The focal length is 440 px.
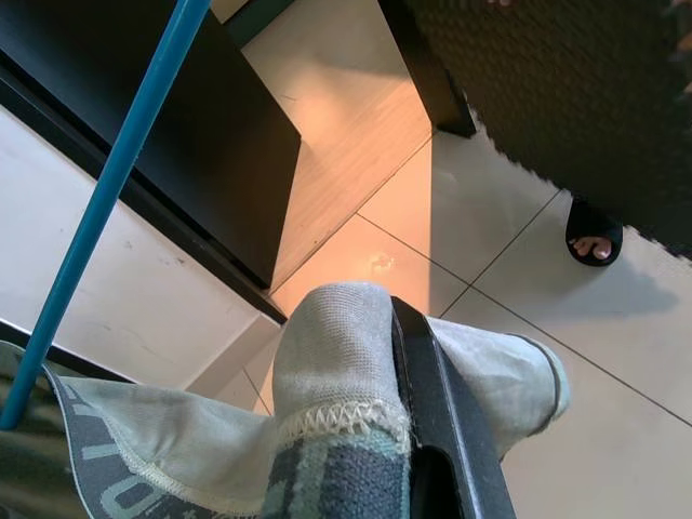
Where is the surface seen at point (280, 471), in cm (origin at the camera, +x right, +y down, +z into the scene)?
(-0.9, 3.3, 6.5)

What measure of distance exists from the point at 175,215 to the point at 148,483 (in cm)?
92.5

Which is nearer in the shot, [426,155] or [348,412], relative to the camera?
[348,412]

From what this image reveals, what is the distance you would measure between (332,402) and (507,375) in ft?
0.19

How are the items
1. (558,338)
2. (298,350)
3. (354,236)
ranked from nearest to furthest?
(298,350), (558,338), (354,236)

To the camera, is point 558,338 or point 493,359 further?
point 558,338

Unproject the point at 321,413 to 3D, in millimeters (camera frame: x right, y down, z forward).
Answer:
(-3, 25, 66)

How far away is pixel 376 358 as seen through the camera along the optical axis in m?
0.07

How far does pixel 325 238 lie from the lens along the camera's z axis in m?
1.32

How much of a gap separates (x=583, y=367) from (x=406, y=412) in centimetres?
84.2

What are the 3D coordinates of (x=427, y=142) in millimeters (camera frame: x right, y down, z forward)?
(266, -347, 1375)

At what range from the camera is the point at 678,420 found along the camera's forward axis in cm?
67.7

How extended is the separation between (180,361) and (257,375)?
199mm

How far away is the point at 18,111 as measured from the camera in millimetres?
776

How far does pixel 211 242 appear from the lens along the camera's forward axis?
1095mm

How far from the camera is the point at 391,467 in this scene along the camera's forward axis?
0.06m

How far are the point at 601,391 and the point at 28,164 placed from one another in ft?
3.62

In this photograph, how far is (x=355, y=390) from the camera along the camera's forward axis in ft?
0.22

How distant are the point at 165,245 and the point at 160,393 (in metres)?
0.83

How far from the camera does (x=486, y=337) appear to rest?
11.4cm

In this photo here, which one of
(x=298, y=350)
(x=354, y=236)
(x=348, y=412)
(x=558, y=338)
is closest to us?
(x=348, y=412)

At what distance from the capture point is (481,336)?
0.12 metres

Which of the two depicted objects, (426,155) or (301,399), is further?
(426,155)
